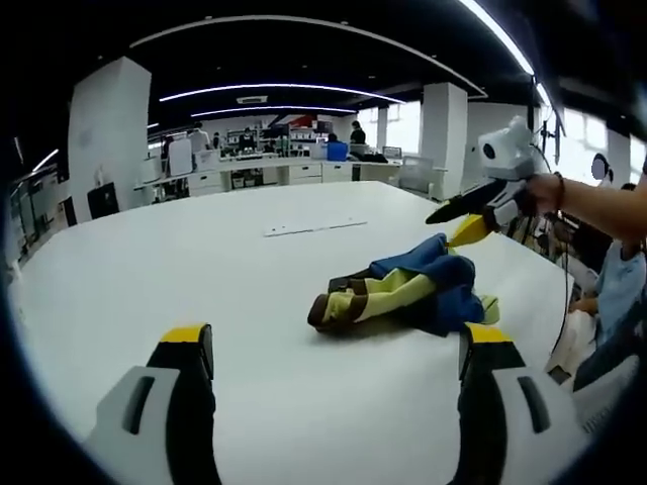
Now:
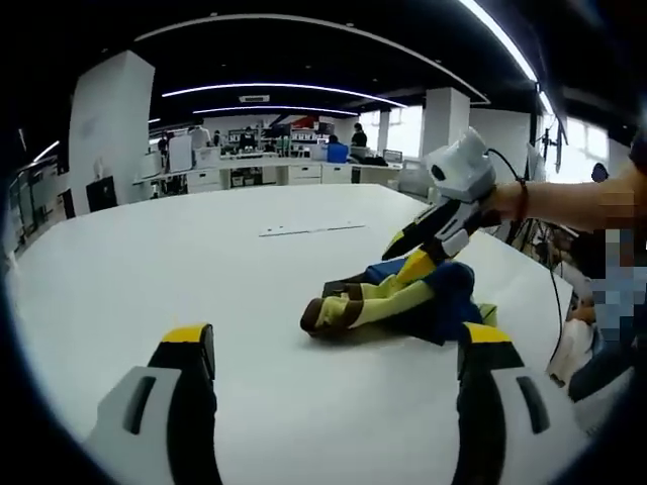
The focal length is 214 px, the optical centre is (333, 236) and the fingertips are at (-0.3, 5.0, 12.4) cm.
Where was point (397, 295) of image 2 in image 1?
[401, 289]
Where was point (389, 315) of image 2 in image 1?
[394, 309]
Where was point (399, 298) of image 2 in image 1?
[403, 292]
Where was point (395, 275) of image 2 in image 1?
[398, 269]
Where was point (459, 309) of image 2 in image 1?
[461, 301]
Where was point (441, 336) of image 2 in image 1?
[444, 328]
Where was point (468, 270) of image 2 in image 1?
[469, 263]
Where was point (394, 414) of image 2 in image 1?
[398, 411]
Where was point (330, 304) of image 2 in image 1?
[335, 299]
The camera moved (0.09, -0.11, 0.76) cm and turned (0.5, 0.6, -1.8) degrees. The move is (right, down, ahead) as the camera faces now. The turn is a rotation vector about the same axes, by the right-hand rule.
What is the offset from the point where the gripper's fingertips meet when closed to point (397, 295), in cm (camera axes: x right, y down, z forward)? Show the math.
In image 1: (401, 289)
Lens distortion: small
Without the rotation = (401, 289) rotated by (-0.5, -0.6, 1.8) degrees = (397, 293)
Shift in y = 293 - 295 = -2 px, too small to triangulate
Estimated depth ≈ 24.6 cm
Right of the camera ≈ 7.9 cm
Down from the camera ≈ 7.2 cm
Offset = (right, down, depth) - fingertips = (7.9, 7.2, 24.6) - (-0.3, 5.0, 12.4) = (8.2, 2.2, 12.2) cm
If I closed now, would that point be between the fingertips? no
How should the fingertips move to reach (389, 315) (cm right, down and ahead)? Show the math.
In image 1: (394, 309)
Lens distortion: small
Without the rotation = (394, 309) rotated by (-0.5, -0.6, 1.8) degrees = (389, 313)
Shift in y = 313 - 315 = -2 px, too small to triangulate
Estimated depth ≈ 24.7 cm
Right of the camera ≈ 7.0 cm
Down from the camera ≈ 9.8 cm
Offset = (right, down, depth) - fingertips = (7.0, 9.8, 24.7) - (-0.3, 5.0, 12.4) = (7.3, 4.8, 12.3) cm
If I closed now, would that point be between the fingertips? no
